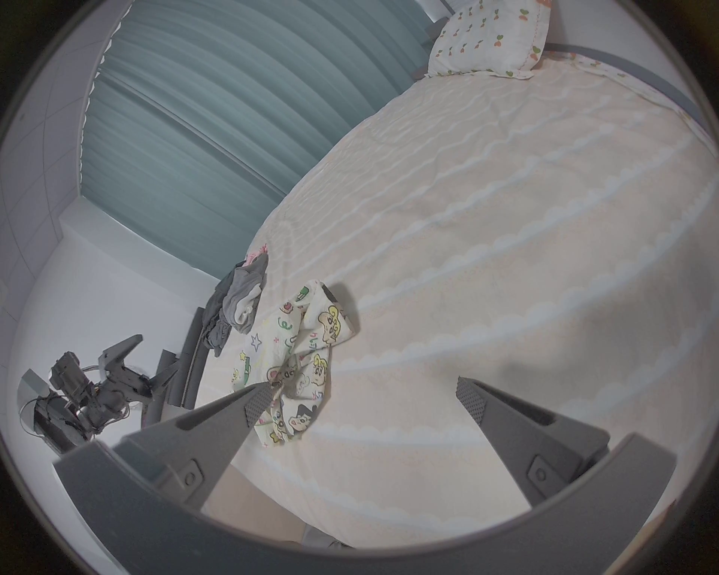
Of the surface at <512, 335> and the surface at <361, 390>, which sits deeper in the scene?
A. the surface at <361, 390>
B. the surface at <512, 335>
A
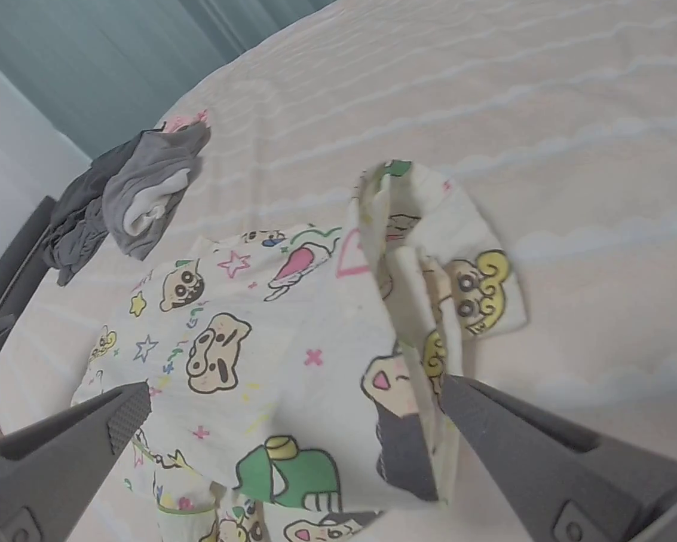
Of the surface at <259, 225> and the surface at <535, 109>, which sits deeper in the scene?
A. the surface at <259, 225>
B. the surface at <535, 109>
A
